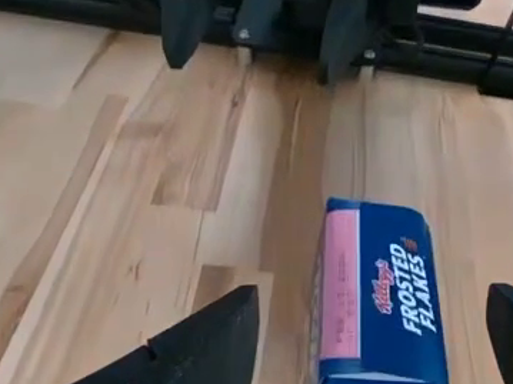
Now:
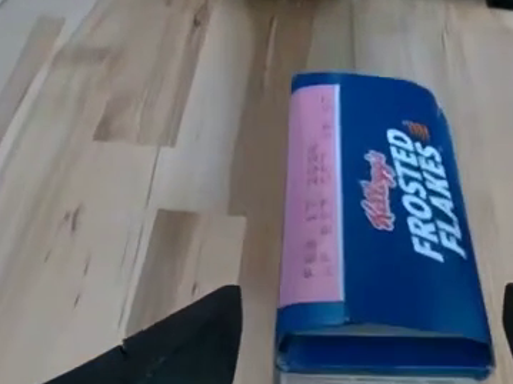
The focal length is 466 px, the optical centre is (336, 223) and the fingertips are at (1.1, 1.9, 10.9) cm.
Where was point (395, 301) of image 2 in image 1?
[391, 359]
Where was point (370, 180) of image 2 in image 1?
[378, 280]
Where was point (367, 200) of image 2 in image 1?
[376, 293]
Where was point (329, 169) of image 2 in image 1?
[352, 271]
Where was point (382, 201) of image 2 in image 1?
[385, 294]
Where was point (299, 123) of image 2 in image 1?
[332, 237]
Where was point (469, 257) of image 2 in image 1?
[438, 331]
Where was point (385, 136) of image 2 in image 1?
[388, 248]
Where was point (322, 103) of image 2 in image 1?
[347, 224]
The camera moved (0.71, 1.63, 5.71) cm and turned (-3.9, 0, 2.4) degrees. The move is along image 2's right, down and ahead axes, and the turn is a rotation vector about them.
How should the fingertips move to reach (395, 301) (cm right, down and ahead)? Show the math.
Same point in image 1: (391, 359)
Lens distortion: small
Without the rotation = (391, 359) rotated by (3.9, 0, -2.4) degrees = (395, 323)
Parallax in y = 323 − 301 = 22 px
Pixels from centre = 323 − 223 = 100 px
Depth = (focal length × move down − pixels from centre × move ahead) ÷ parallax = (466 × 1.63 − 100 × 5.71) ÷ 22 = (759.58 − 571) ÷ 22 = 188.58 ÷ 22 = 8.6 cm
Right of the camera = (x − centre x) × depth ÷ focal length = (395 − 336) × 8.6 ÷ 466 = 1.1 cm
Down from the camera = (y − centre y) × depth ÷ focal length = (301 − 223) × 8.6 ÷ 466 = 1.4 cm
Offset = (right, down, depth) − fingertips = (1.1, 1.4, 8.6) − (1.1, 1.9, 10.9) = (0.0, -0.5, -2.3) cm
Between the fingers? maybe
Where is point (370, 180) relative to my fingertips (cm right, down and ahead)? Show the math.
Same point in image 1: (378, 280)
Lens distortion: small
Without the rotation = (378, 280) rotated by (3.9, 0, -2.4) degrees = (379, 246)
Parallax in y = 246 − 180 = 66 px
Pixels from centre = 246 − 223 = 23 px
Depth = (focal length × move down − pixels from centre × move ahead) ÷ parallax = (466 × 1.63 − 23 × 5.71) ÷ 66 = (759.58 − 131.33) ÷ 66 = 628.25 ÷ 66 = 9.5 cm
Right of the camera = (x − centre x) × depth ÷ focal length = (370 − 336) × 9.5 ÷ 466 = 0.7 cm
Down from the camera = (y − centre y) × depth ÷ focal length = (180 − 223) × 9.5 ÷ 466 = -0.9 cm
Offset = (right, down, depth) − fingertips = (0.7, -0.9, 9.5) − (1.1, 1.9, 10.9) = (-0.4, -2.8, -1.4) cm
Between the fingers? no
